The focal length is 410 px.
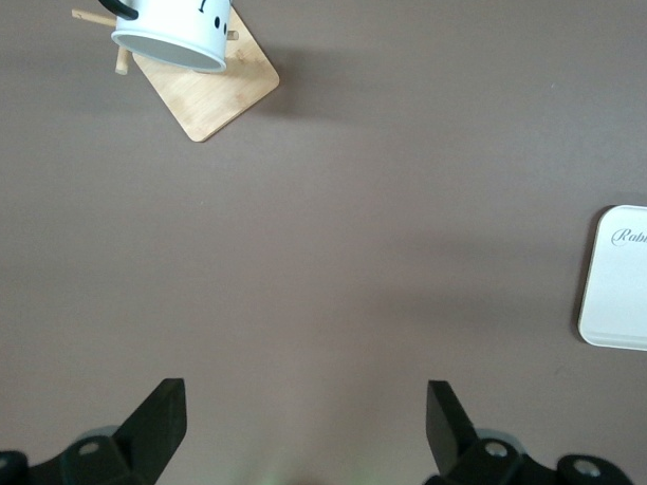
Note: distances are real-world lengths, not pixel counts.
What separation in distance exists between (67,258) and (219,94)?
0.359 m

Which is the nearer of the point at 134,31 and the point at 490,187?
the point at 134,31

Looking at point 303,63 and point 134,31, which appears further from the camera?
point 303,63

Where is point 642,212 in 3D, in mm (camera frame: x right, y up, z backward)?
(476, 44, -597)

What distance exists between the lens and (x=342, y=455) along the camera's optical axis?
2.258 feet

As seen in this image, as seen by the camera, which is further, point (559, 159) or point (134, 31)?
point (559, 159)

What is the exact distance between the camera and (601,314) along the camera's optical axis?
623mm

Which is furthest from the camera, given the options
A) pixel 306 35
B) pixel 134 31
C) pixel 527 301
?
pixel 527 301

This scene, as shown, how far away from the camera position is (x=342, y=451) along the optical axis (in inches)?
27.05

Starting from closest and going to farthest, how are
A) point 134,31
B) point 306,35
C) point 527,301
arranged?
point 134,31 < point 306,35 < point 527,301

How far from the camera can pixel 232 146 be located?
0.621 meters

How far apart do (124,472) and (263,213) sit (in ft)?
1.817

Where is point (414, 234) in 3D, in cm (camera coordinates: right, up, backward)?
(14.0, 1.3, -62.6)

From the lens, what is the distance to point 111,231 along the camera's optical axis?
2.136 feet

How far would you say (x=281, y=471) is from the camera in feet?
2.293

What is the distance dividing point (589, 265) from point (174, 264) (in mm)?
646

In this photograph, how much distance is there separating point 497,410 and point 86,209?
736mm

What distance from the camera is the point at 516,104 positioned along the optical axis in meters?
0.590

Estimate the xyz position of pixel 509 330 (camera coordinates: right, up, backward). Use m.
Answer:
(0.294, -0.139, -0.640)

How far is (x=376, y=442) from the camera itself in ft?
2.235

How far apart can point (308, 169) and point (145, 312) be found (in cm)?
35.1

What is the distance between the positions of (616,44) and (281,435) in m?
0.787

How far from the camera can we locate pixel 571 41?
1.879ft
